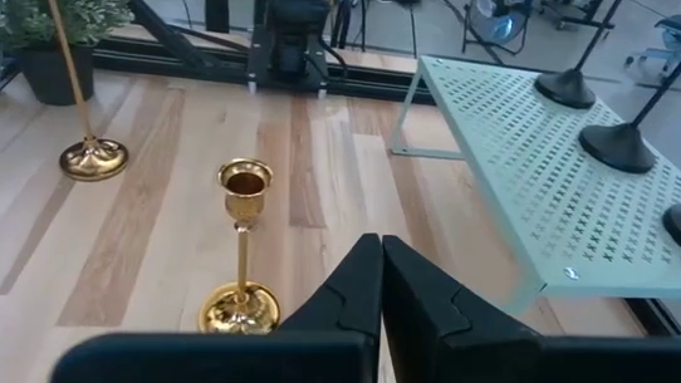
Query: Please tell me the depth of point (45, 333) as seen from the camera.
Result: approx. 30.2 cm
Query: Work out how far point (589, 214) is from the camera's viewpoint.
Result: approx. 30.4 cm
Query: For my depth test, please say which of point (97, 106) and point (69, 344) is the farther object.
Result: point (97, 106)
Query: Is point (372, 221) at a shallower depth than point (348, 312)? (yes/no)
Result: no
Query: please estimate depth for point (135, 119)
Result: approx. 50.7 cm
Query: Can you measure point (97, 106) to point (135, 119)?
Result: approx. 5.6 cm
